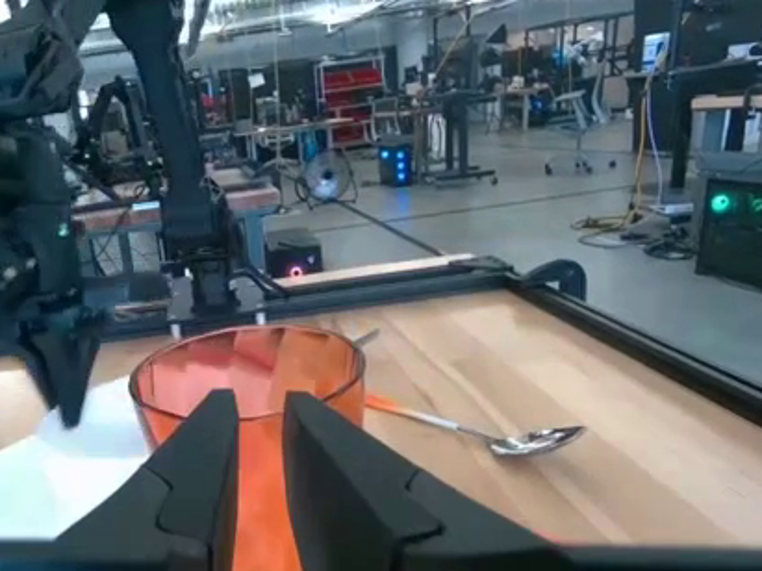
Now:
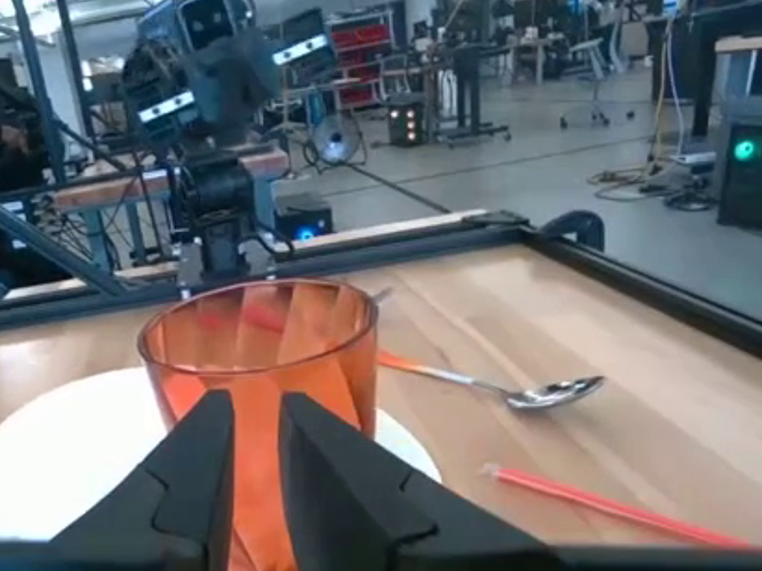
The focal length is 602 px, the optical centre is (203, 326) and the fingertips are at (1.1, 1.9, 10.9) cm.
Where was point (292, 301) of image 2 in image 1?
[281, 347]
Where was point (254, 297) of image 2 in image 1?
[245, 342]
